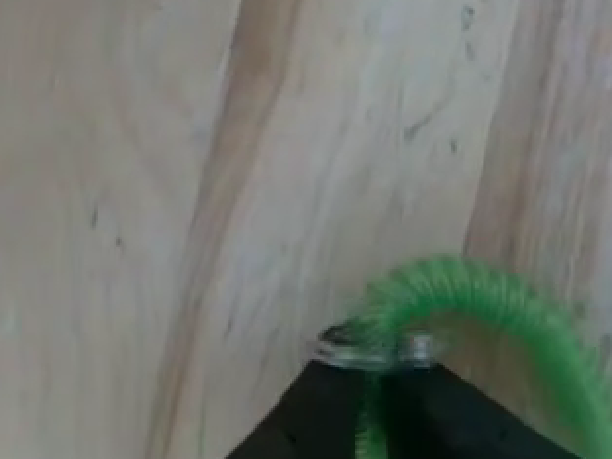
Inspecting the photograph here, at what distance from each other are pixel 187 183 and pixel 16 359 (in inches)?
1.72

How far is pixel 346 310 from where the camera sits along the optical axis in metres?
0.11

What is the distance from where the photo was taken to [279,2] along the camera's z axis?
0.11 m

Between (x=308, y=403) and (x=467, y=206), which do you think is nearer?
(x=308, y=403)

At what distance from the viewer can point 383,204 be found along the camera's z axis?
10.5 centimetres

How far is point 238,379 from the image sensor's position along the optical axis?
0.355ft

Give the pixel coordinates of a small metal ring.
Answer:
[367,348]

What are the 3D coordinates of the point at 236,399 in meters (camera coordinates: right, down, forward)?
(-0.012, 0.029, 0.108)

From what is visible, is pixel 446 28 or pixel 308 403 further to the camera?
pixel 446 28

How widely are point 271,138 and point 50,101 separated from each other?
39 millimetres

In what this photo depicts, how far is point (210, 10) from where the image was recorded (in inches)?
4.27

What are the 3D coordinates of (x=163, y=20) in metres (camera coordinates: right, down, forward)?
(-0.024, -0.035, 0.109)

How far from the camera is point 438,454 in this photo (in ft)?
0.23

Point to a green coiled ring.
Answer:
(520,334)

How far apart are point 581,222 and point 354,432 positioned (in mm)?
56

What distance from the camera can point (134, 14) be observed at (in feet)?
0.36

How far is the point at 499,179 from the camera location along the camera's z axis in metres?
0.10
